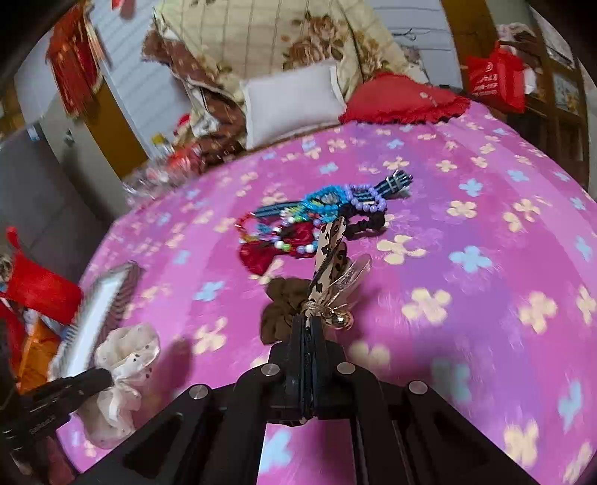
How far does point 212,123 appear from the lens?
80.4cm

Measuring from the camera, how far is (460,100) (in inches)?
15.85

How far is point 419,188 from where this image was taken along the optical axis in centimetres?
28.1

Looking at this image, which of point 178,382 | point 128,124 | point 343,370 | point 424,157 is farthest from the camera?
point 128,124

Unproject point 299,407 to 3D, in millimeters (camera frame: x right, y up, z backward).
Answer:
(-1, -45, -63)

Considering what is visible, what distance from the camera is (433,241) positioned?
8.55 inches

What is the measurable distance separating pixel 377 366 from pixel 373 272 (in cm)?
9.4

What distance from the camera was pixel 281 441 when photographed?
14.0cm

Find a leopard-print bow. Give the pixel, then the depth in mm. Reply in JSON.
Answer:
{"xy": [328, 246], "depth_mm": 164}

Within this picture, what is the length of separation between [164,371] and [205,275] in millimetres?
148

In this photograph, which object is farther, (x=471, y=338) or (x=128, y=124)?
(x=128, y=124)

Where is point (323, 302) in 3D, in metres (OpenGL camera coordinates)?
(0.014, -0.024, -0.142)

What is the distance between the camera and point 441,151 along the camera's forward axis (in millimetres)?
329

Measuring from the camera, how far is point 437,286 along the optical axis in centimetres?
18.3

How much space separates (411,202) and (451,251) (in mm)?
96

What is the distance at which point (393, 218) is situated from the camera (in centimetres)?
26.1

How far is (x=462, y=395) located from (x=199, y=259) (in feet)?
1.233

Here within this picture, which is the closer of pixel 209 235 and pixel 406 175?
pixel 406 175
